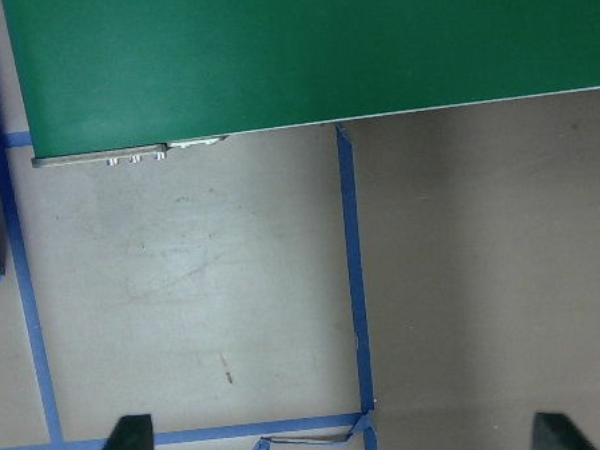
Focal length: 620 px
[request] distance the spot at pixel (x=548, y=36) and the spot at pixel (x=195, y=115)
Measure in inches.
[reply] 8.1 inches.
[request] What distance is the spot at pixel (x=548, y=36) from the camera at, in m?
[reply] 0.347 metres.
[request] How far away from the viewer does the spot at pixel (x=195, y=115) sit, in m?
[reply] 0.355 metres.
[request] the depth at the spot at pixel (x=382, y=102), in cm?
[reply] 35.3 centimetres.
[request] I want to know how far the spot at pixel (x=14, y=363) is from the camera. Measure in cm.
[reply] 46.7 centimetres.
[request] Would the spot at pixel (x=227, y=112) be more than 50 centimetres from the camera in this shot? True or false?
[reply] False.
